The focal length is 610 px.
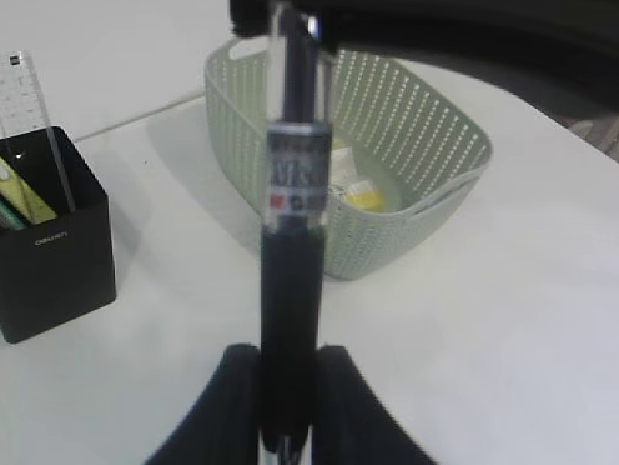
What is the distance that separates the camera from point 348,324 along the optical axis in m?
0.442

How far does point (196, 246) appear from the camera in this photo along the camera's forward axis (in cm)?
46.5

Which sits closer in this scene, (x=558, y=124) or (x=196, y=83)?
(x=196, y=83)

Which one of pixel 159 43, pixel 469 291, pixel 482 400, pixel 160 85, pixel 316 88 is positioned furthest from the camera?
pixel 159 43

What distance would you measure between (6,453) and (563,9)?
0.368 metres

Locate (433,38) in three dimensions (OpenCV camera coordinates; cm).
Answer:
(1.6, -2.5, 8.0)

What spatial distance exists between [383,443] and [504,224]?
483mm

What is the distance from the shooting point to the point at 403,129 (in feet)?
1.759

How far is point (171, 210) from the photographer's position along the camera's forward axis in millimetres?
485

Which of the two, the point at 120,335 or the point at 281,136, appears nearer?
the point at 281,136

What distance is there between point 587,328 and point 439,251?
12.0cm

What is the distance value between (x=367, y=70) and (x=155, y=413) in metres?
0.344

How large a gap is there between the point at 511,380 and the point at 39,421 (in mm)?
308

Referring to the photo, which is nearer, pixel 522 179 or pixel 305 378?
pixel 305 378

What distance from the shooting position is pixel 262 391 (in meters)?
0.108

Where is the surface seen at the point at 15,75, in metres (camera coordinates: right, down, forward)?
(-0.174, -0.093, 0.357)

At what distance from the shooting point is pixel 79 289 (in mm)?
385

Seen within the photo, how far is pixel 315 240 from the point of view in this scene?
9.5cm

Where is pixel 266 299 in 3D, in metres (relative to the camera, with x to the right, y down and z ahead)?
(-0.007, 0.011, 0.101)

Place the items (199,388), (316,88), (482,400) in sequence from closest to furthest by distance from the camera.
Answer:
(316,88) → (199,388) → (482,400)

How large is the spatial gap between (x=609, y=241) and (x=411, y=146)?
18.9 centimetres

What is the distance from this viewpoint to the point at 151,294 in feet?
1.408

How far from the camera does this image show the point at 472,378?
43.0cm
